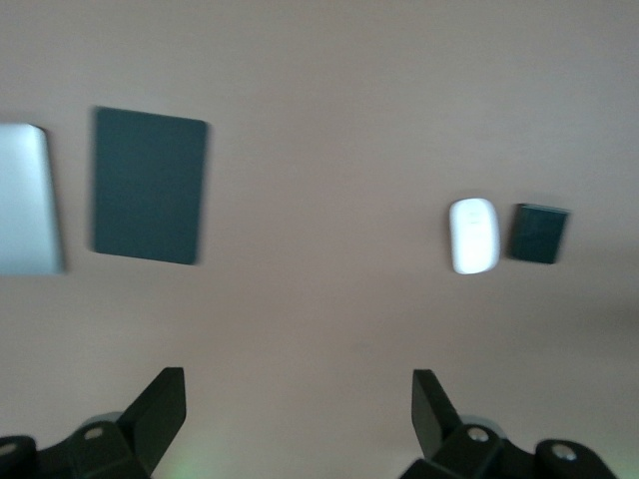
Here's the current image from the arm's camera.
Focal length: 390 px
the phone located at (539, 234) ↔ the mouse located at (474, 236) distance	10.4 cm
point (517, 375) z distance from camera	63.3 cm
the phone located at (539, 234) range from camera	57.5 cm
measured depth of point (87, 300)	58.3 cm
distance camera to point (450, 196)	57.0 cm
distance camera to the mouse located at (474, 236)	56.3 cm
